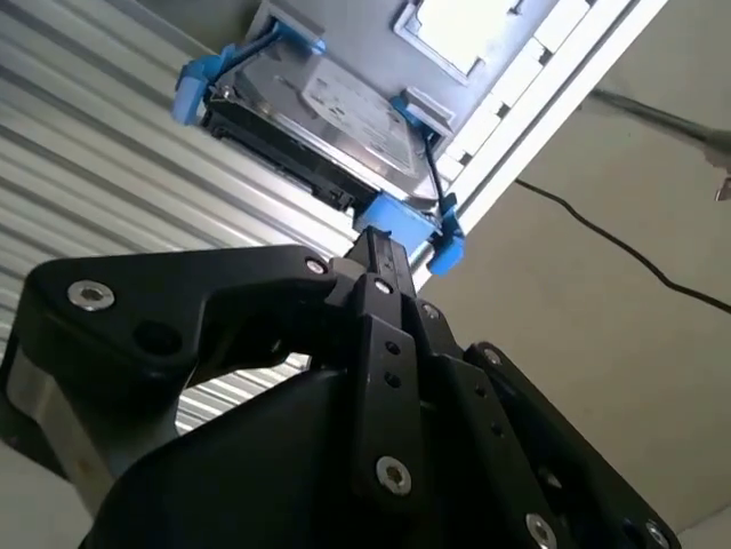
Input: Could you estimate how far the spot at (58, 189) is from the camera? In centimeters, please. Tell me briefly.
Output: Seen from the camera, the spot at (58, 189) lies at a depth of 33.5cm.
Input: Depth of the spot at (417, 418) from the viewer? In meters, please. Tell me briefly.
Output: The distance from the camera to the spot at (417, 418) is 0.079m.
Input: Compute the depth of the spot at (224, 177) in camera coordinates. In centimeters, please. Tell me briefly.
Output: The z-distance from the camera to the spot at (224, 177) is 32.9cm.
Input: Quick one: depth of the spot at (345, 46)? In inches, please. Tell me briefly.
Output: The spot at (345, 46) sits 10.7in from the camera.
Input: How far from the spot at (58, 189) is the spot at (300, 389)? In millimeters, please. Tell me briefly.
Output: distance from the spot at (300, 389) to the spot at (58, 189) is roughly 343mm
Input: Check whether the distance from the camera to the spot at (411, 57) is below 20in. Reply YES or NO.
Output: YES.
